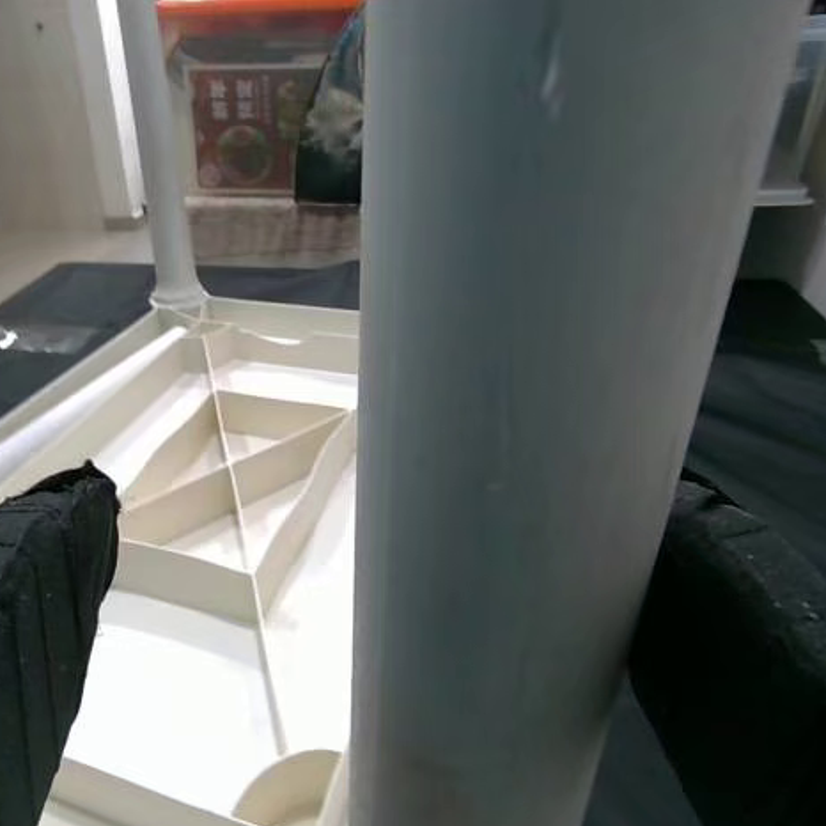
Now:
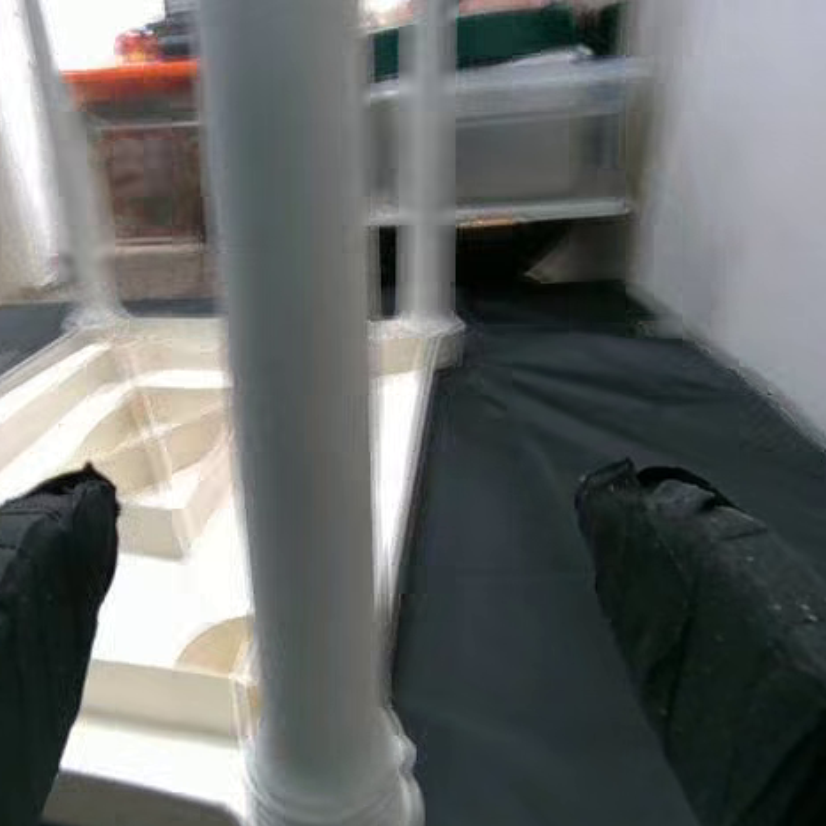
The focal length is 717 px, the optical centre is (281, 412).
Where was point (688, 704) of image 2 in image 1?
on the gripper
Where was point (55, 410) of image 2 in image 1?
[128, 409]
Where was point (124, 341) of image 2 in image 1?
[200, 327]
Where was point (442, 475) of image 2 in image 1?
hidden
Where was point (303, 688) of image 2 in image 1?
out of view
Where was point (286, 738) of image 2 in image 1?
out of view
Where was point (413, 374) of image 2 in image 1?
hidden
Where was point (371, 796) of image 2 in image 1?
out of view
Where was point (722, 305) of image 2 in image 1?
out of view
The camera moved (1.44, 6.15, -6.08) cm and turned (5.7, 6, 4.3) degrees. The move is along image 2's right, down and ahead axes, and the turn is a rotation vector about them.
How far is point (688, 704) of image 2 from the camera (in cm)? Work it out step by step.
In image 1: it moves with the camera, so can't triangulate
Estimated depth ~ 7.7 cm
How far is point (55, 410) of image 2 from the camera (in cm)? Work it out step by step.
In image 1: (128, 409)
Lens distortion: small
Corrected for the turn = (128, 409) rotated by (-5.7, -6, -4.3) degrees = (49, 496)
Disparity in y = 496 - 410 = 86 px
Pixels from centre = 496 - 412 = 84 px
Depth = (focal length * move down - pixels from centre * move ahead) / disparity = (717 * 6.15 - 84 * (-6.08)) / 86 = (4409.55 - (-510.72)) / 86 = 4920.27 / 86 = 57.2 cm
